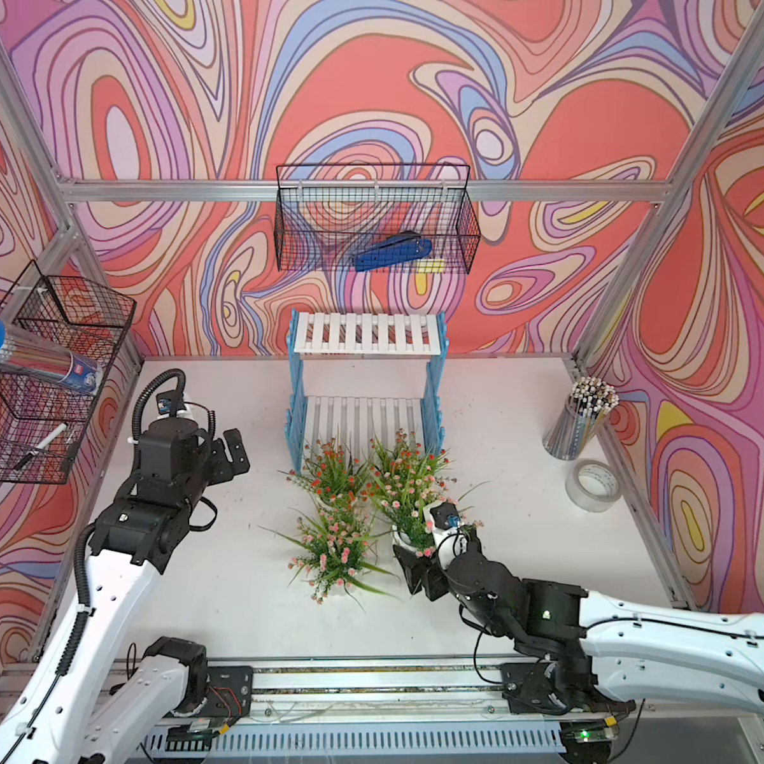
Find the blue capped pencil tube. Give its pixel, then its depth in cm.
(19, 351), 66.3 cm
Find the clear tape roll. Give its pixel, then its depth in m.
(593, 484), 0.985 m
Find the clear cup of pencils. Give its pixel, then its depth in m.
(589, 398), 0.900 m
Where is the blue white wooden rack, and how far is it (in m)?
(344, 389), 1.135 m
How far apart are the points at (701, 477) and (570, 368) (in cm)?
44.9
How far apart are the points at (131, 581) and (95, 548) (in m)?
0.056
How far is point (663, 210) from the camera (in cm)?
92.8
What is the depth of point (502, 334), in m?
1.225
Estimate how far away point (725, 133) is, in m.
0.812
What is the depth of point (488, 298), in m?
1.146
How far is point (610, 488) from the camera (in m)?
0.966
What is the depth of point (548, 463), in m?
1.036
